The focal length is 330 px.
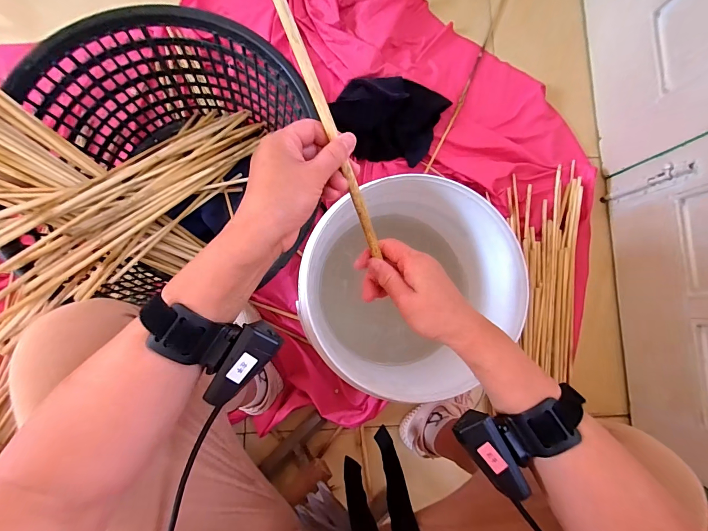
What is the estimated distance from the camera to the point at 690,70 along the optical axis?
60.1 cm

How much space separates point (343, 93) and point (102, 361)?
689mm

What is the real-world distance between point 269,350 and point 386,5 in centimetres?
84.4

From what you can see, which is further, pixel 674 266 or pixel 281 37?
pixel 281 37

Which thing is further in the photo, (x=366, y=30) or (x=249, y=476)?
(x=366, y=30)

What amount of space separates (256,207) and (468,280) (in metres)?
0.434

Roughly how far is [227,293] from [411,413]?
0.570 metres

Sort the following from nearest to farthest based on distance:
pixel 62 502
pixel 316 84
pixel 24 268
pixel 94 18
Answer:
pixel 62 502 < pixel 316 84 < pixel 24 268 < pixel 94 18

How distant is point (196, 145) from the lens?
63.3 cm

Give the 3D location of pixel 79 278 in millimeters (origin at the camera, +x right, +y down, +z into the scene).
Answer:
(-409, 19, 489)

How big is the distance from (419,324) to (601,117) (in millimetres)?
813

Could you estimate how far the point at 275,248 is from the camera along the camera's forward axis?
265 mm

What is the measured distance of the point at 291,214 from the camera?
255mm

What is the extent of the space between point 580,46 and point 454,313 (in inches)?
35.45

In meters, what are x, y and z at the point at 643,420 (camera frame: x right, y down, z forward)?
(0.594, 0.319, 0.677)

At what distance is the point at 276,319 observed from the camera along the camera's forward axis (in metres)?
0.714

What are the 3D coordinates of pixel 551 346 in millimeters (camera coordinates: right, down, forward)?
(417, 171, 697)

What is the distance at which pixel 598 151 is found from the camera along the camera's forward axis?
2.554 feet

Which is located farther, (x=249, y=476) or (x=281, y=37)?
(x=281, y=37)

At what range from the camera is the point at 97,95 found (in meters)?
0.599

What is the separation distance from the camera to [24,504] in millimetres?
193

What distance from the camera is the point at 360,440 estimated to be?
690mm

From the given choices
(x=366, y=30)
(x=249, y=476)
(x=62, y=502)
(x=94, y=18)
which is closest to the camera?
(x=62, y=502)
